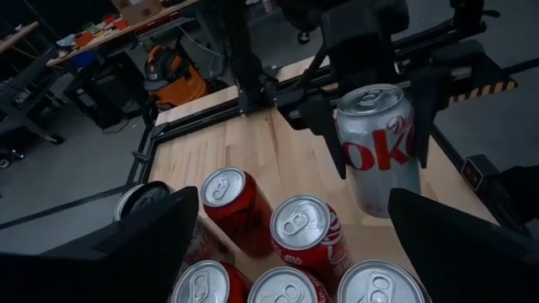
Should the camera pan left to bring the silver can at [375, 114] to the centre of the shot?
no
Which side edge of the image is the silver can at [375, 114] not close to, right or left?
left
